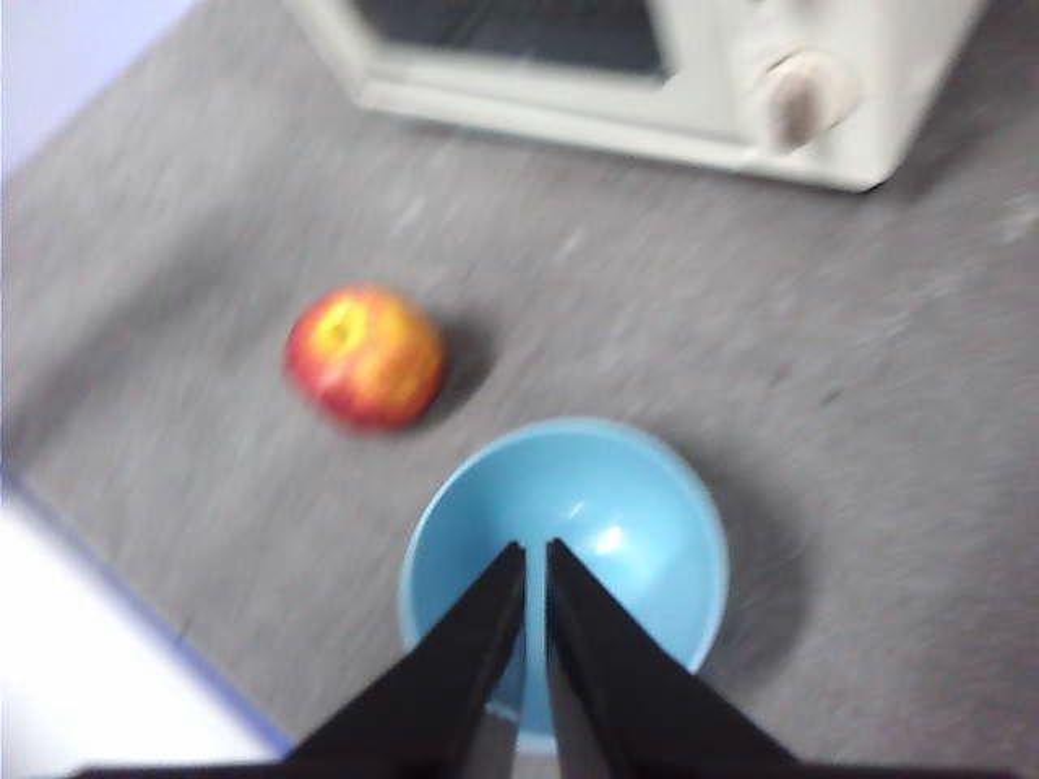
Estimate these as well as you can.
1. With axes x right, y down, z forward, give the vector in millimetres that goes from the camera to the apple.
(-79, -15, 349)
